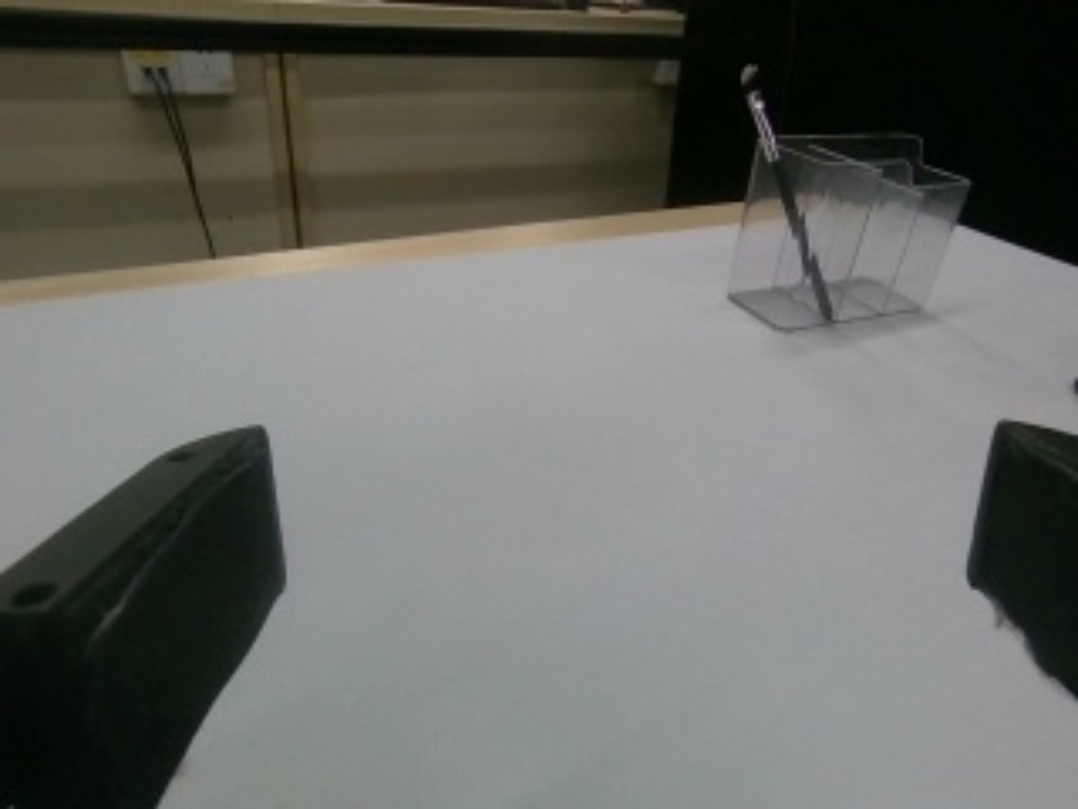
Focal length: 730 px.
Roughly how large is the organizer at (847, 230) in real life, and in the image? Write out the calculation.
Physical span: about 12.0 cm
Opposite edges: (835, 321), (864, 137)
Span in pixels = sqrt((864 - 835)^2 + (321 - 137)^2) = 186 px
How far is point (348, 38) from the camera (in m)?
1.039
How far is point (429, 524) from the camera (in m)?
0.270
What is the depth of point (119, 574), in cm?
6.0
